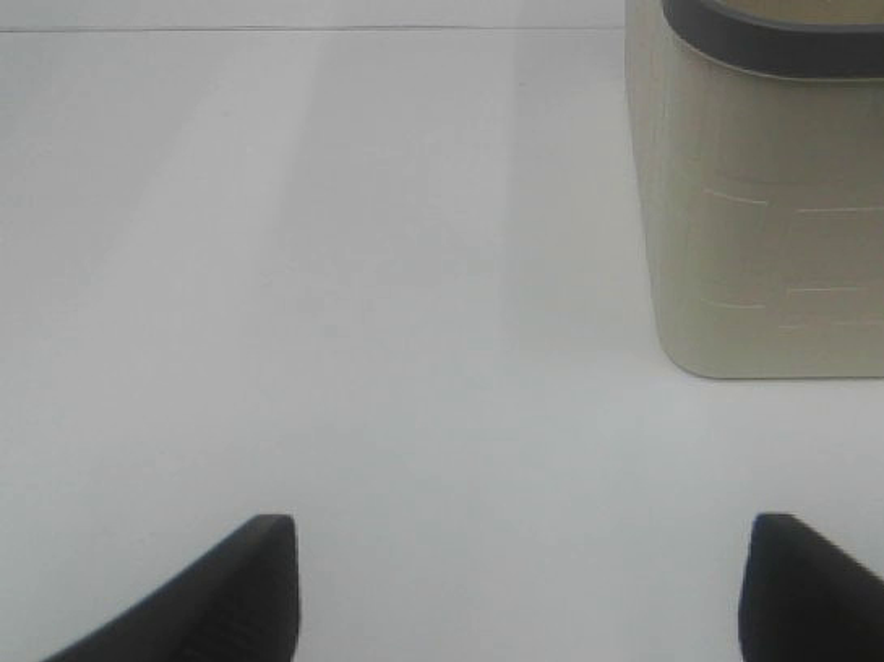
how much do we shift the wrist sideways to center the fingers on the beige bin at (x=810, y=210)
In centimetres, please. A rough figure will do. Reply in plain English.

My estimate is 11 cm to the right.

Along the approach direction, how far is the beige bin at (x=810, y=210) past the fingertips, in centimetres? A rough figure will do. Reply in plain English.

21 cm forward.

